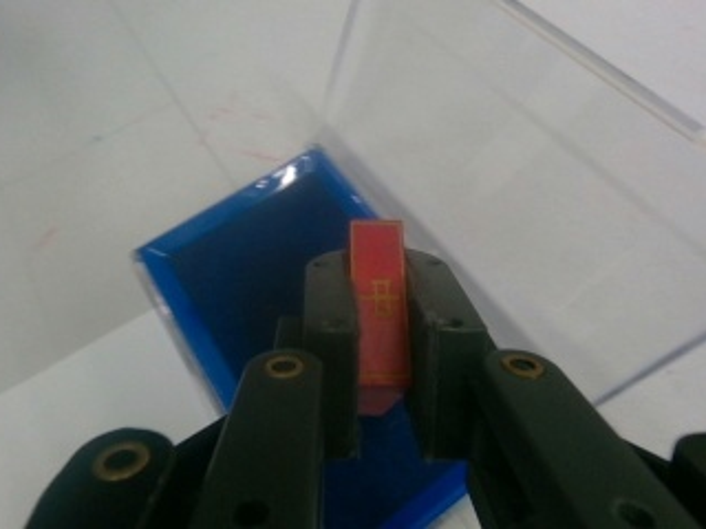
Prompt: is the point at <488, 400> behind the small red card at <378, 314> depth-wise
Response: No.

Prompt: Quick sanity check: the blue tray at <228, 265> more than 120 mm out from the camera?
Response: Yes.

Prompt: In terms of depth, which comes first from the camera: the point at <559, 135> or the point at <124, 320>? Tell me briefly.
Response: the point at <124, 320>

Prompt: What's the camera depth reading for the point at <252, 177>, in mm? Tell me briefly.
Response: Maybe 210 mm.

Prompt: Is the camera more than 530 mm away from the point at <360, 122>?
Response: No.

Prompt: Find the real distance, not the image one, between the blue tray at <228, 265> and the small red card at <378, 314>. Report lengths in mm. Tell me briefly.
Response: About 96 mm.

Prompt: From this vantage point, how far off is the point at <676, 84>, in mm? Tell me briefly.
Response: It's 228 mm away.

Prompt: How far off is the point at <58, 104> from whoever took this picture, in mm? Tell me briefly.
Response: Depth: 234 mm.

